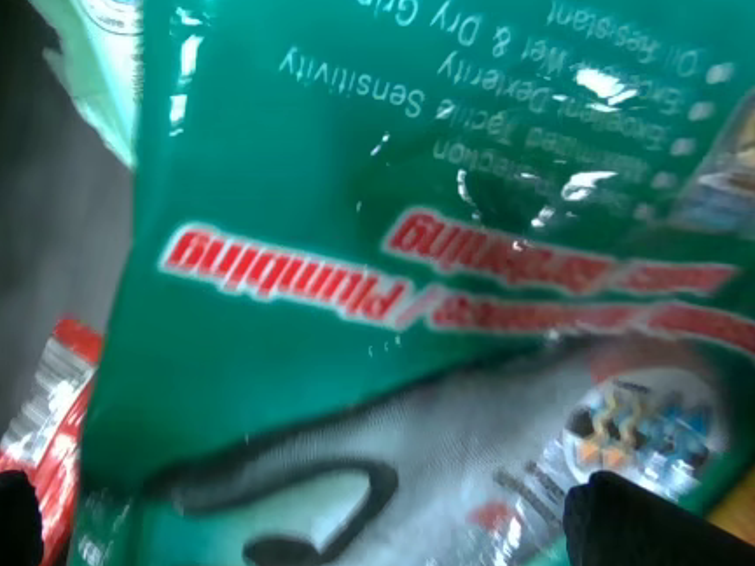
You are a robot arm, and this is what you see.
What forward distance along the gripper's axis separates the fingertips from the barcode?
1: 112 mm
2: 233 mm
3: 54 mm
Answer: 3
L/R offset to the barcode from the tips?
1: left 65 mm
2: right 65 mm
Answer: 1
